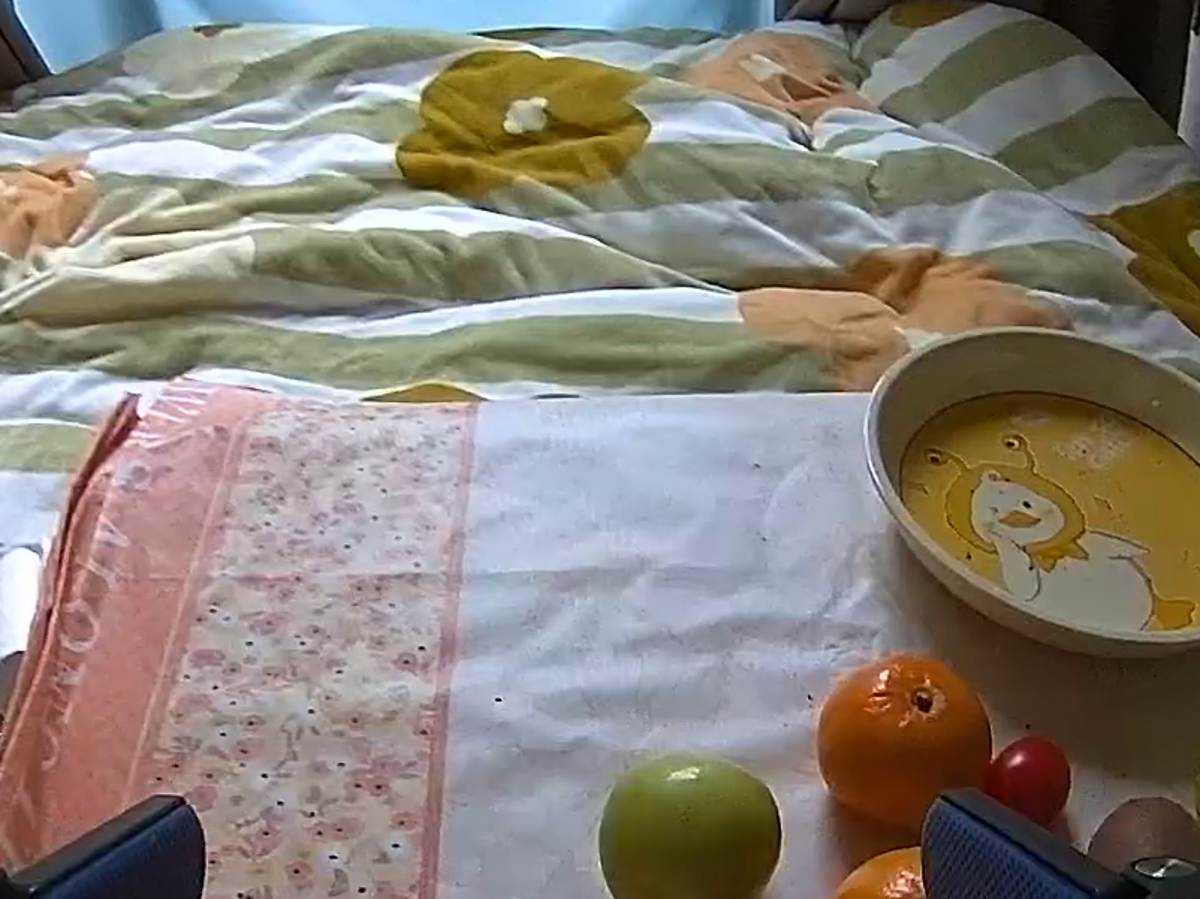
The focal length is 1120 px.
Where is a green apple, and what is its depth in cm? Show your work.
Position in the image: (692, 824)
Edges: (599, 842), (780, 842)
Size in the image = 780 - 599 = 181 px
Physical size ≈ 5.3 cm
Depth = focal length · physical size / size in the image = 1120 · 5.3 / 181 = 32.8 cm
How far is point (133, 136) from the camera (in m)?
1.148
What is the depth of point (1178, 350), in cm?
82.4
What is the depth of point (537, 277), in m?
0.924
